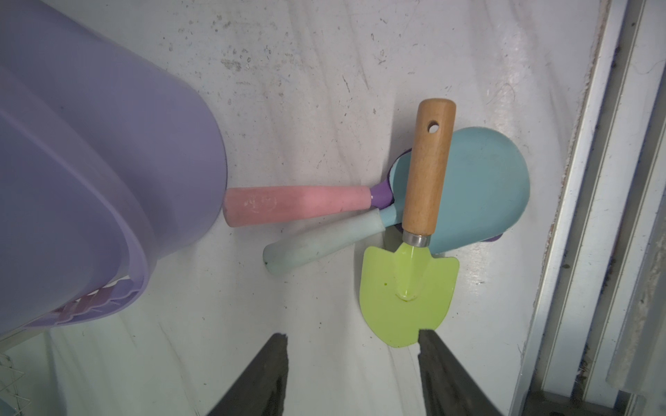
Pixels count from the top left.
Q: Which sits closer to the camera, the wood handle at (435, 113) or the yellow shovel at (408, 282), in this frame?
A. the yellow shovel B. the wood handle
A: B
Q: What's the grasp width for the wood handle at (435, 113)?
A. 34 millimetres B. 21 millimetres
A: B
